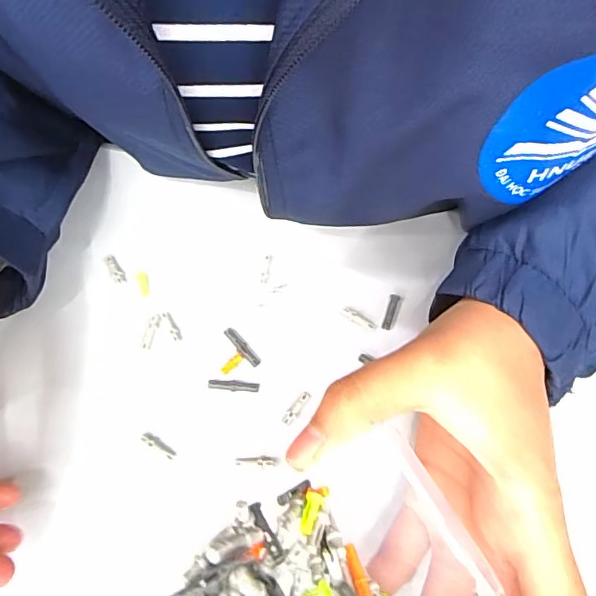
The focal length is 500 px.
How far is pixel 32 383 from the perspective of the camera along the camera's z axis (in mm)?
248

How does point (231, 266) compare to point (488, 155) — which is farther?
point (231, 266)

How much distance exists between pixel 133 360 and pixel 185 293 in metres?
0.043

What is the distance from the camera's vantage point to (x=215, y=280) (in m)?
0.268

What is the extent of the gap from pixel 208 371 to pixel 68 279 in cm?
9.3

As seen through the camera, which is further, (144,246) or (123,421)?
(144,246)

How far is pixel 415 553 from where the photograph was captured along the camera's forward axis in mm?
194

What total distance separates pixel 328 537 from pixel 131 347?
0.464 ft

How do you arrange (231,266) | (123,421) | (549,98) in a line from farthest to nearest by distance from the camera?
(231,266)
(123,421)
(549,98)

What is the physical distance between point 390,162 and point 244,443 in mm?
144

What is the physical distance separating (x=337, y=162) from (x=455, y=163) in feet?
0.135

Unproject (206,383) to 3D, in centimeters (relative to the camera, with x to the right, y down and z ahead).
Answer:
(-4.5, 4.2, 24.8)

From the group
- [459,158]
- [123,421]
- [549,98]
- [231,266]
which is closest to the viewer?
[549,98]

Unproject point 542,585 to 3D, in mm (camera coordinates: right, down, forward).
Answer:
(73, 85, 150)

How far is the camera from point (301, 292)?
0.269m

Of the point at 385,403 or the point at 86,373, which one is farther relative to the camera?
the point at 86,373

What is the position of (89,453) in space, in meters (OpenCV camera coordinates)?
(-0.100, 0.074, 0.240)

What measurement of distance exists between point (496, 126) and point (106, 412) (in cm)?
21.2

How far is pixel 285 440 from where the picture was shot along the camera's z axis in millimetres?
239

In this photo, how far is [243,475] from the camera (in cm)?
23.3

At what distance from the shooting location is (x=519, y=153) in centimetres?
17.1

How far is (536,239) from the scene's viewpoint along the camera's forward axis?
20.6 centimetres

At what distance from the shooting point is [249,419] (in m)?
0.243
